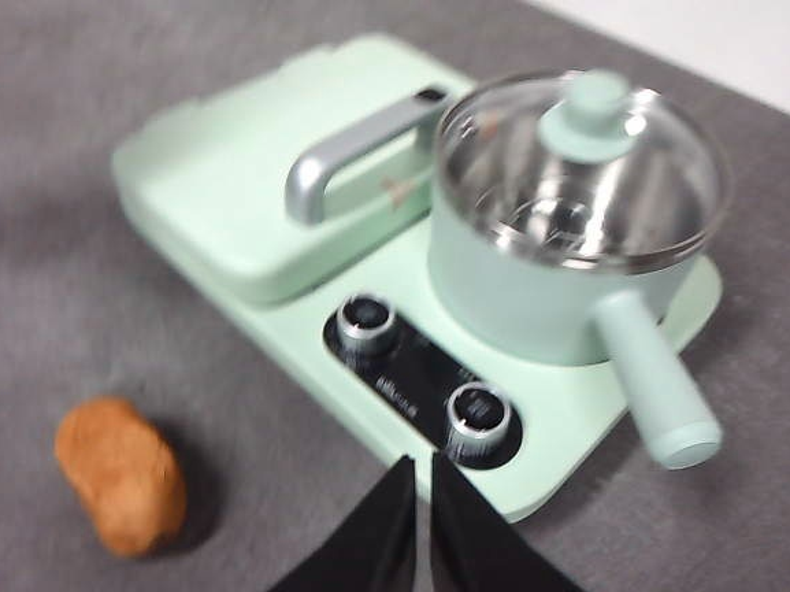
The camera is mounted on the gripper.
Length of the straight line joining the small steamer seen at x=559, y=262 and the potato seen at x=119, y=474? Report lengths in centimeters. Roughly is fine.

Just about 24 cm.

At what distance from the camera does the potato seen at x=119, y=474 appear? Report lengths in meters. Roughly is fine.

0.31 m or so.

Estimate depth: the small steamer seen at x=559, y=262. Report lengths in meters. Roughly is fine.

It's roughly 0.30 m from the lens.

